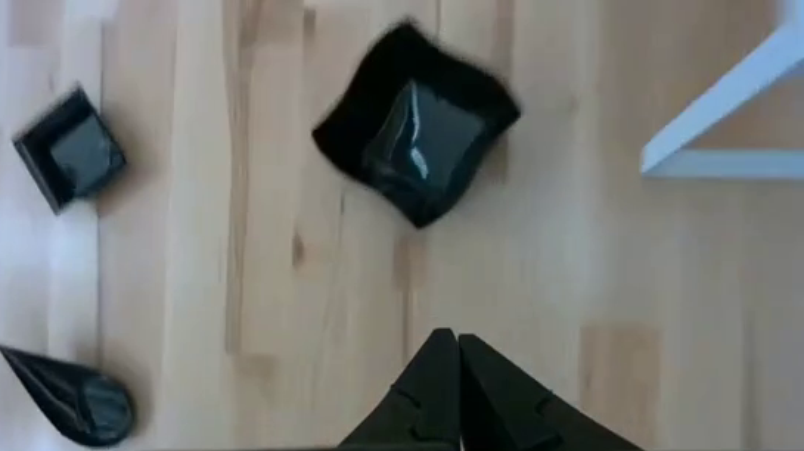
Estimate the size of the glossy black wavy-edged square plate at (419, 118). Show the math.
Real size ≈ 8.2 cm
Opposite edges: (369, 187), (460, 61)
Size in the image = √((460 − 369)² + (187 − 61)²) = 155 px
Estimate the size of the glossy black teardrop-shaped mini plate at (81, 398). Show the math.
Real size ≈ 8.2 cm
Opposite edges: (11, 369), (130, 428)
Size in the image = √((130 − 11)² + (428 − 369)²) = 133 px
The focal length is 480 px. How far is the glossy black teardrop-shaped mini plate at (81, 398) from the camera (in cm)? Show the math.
Distance = focal length × real size / size in the image = 480 × 8.2 / 133 = 29.6 cm
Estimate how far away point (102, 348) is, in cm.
32.0
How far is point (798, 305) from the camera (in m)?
0.26
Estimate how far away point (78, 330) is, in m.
0.32
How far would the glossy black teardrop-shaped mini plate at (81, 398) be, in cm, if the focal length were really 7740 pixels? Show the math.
Distance = focal length × real size / size in the image = 7740 × 8.2 / 133 = 477.2 cm
